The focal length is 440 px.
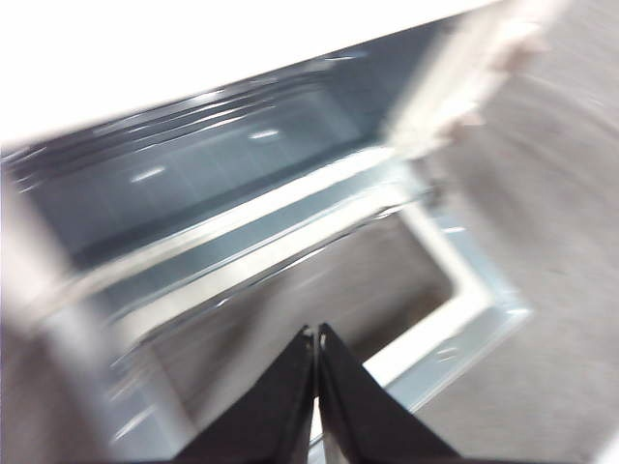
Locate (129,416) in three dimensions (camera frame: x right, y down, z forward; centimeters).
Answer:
(-11.9, 11.7, 28.0)

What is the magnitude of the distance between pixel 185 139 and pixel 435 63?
19.7cm

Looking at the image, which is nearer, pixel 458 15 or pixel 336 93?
pixel 458 15

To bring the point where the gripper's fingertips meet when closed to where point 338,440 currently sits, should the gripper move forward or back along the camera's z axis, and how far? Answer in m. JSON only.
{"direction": "back", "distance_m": 0.044}

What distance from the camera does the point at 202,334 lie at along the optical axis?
31.4 cm

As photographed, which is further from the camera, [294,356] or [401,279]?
[401,279]

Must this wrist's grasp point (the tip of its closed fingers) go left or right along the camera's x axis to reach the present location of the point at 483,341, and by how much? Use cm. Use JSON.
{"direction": "right", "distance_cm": 12.1}

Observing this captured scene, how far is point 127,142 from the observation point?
1.098 feet

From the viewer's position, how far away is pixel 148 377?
0.961ft

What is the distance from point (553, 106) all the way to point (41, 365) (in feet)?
1.93

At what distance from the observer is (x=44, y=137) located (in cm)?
13.1

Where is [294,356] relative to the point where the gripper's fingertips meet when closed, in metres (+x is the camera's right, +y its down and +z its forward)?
(-0.006, -0.002, -0.025)

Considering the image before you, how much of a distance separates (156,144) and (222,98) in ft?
0.24

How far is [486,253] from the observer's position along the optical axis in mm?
416

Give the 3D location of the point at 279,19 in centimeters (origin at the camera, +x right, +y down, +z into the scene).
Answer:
(-1.4, -8.2, 17.0)

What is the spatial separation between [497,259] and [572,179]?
16.3 centimetres

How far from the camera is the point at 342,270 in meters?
0.37

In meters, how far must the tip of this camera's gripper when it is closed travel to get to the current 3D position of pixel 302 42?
0.11

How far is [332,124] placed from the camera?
394mm

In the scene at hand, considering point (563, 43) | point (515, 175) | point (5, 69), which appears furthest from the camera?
point (563, 43)

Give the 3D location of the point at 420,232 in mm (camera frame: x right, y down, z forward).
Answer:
(95, 0, 405)

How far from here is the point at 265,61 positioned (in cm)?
16.2

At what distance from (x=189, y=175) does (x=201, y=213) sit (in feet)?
0.12

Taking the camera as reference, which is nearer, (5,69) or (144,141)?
(5,69)

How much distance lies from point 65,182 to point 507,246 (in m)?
0.38

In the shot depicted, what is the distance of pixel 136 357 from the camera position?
297 mm

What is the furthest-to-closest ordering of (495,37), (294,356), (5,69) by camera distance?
(495,37)
(5,69)
(294,356)
